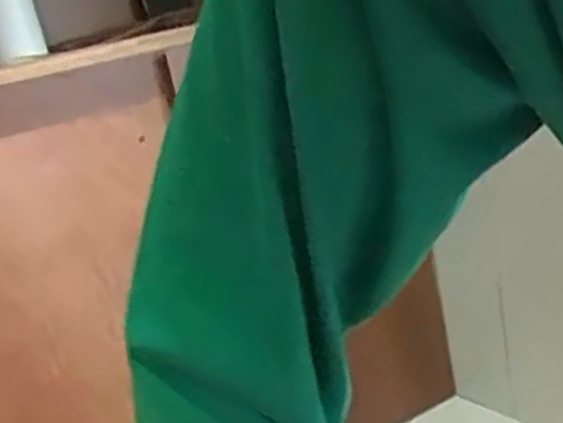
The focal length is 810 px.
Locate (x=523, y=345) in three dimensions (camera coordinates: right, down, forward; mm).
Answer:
(336, 186, 1104)

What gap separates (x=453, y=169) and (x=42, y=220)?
2.365ft

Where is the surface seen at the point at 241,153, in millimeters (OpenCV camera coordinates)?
(-14, -20, 292)

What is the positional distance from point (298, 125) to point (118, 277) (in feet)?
2.462

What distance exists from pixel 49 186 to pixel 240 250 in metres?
0.687

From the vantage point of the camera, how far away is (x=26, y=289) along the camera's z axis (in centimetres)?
92.2

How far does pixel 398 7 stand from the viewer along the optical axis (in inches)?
9.90

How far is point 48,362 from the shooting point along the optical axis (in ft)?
3.050

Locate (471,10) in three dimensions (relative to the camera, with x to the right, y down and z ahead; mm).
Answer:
(56, -58, 245)

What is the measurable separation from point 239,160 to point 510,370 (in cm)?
91.2

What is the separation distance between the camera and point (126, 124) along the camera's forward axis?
0.973m

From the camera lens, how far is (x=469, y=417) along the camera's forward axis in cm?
117.3

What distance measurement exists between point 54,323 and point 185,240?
0.675m

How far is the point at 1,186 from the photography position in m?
0.909

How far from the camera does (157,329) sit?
324 millimetres

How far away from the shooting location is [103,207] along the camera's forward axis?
97.2cm

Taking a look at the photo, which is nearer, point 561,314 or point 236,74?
point 236,74

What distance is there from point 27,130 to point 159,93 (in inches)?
6.60

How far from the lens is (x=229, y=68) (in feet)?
0.926
